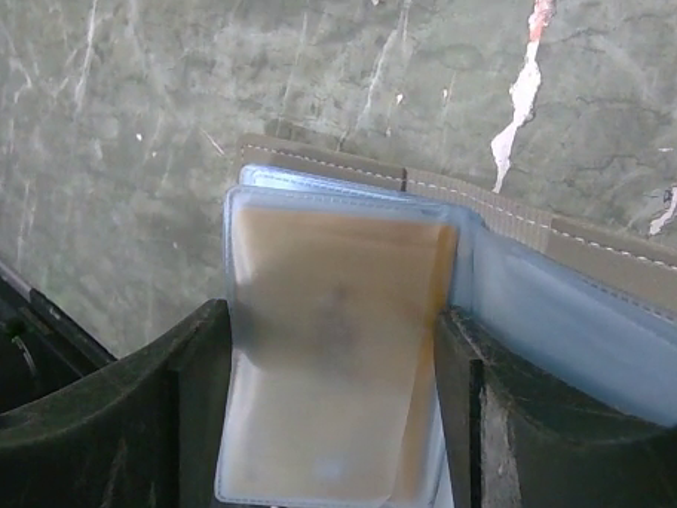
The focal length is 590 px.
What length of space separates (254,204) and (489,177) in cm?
5.6

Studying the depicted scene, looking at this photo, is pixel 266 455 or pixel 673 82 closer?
pixel 673 82

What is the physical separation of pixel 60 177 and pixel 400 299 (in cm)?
21.0

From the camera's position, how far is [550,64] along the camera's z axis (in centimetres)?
12.1

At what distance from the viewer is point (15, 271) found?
1.163 feet

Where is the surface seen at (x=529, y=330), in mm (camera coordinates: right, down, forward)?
(44, 18, 134)

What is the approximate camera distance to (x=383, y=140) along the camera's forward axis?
6.07 inches

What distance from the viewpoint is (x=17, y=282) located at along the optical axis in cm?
35.3

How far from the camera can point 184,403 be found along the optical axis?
10.6 centimetres

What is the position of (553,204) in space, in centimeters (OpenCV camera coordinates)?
(4.8, -1.1, 12.8)

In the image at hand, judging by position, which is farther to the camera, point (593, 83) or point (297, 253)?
point (297, 253)

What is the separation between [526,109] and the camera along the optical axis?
127 millimetres

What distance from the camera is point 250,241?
14.2cm

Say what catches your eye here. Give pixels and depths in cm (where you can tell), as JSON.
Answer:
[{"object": "clear sleeve", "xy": [319, 482]}, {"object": "card holder", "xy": [575, 317], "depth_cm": 12.7}]

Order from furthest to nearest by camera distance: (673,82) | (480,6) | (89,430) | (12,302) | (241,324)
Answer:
(12,302) > (241,324) > (480,6) > (673,82) > (89,430)

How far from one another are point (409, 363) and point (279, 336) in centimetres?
3.4

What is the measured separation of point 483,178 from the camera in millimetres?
138

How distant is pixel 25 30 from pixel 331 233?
217mm
